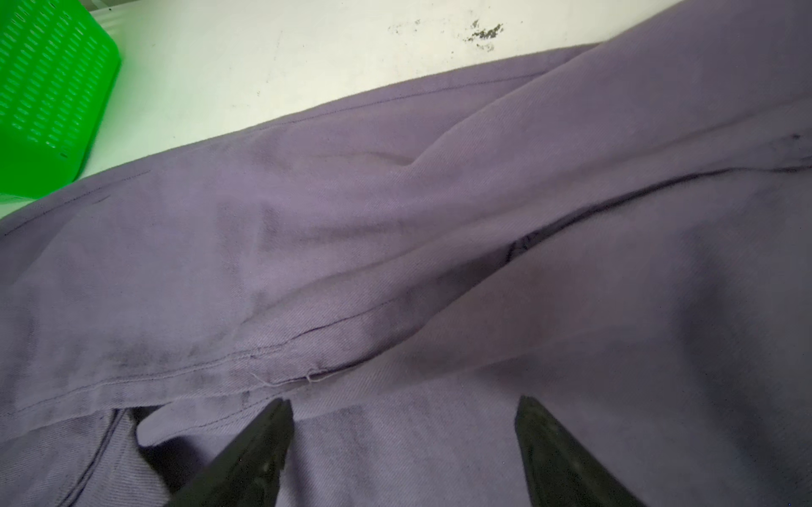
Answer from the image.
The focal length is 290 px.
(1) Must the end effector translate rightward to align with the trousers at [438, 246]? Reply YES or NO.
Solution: YES
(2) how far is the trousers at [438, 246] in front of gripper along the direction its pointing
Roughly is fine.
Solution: approximately 9 centimeters
